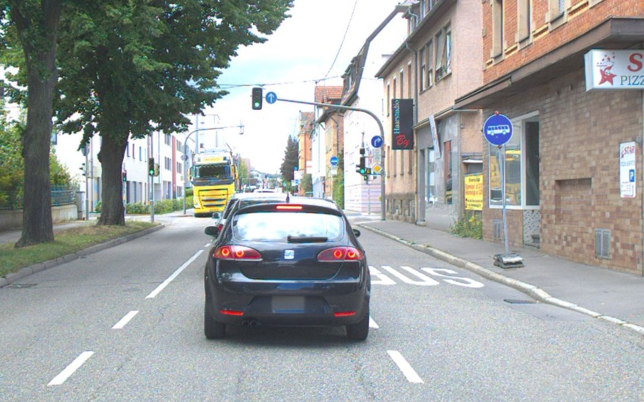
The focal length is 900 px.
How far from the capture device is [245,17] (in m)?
32.2

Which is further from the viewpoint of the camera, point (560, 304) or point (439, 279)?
point (439, 279)

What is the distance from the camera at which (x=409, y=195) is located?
39.6m

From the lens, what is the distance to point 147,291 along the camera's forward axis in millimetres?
14424

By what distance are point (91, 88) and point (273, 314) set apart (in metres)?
29.7

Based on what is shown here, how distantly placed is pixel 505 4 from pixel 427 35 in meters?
11.1

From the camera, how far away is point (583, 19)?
17987 mm

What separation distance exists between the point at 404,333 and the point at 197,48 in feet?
98.2

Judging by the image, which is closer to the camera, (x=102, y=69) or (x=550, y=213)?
(x=550, y=213)

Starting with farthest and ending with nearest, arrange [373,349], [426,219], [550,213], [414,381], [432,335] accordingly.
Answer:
[426,219] > [550,213] > [432,335] > [373,349] > [414,381]

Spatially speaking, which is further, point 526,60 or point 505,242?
point 505,242

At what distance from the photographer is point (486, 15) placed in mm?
25724

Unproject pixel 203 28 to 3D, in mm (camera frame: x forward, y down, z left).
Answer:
(35645, -6492, 4693)

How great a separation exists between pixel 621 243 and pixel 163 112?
68.9ft

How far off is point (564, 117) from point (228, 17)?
15.2m

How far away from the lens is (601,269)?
16.5 metres

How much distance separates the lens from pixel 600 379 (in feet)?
25.4

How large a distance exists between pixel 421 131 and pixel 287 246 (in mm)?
28263

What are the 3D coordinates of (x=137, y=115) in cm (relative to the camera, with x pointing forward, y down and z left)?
(3152, -285, 649)

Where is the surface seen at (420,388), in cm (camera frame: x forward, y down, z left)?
(732, 144, -79)

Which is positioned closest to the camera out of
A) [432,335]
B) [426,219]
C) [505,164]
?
[432,335]

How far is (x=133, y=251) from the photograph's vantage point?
83.2 ft

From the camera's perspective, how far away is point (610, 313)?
1182cm
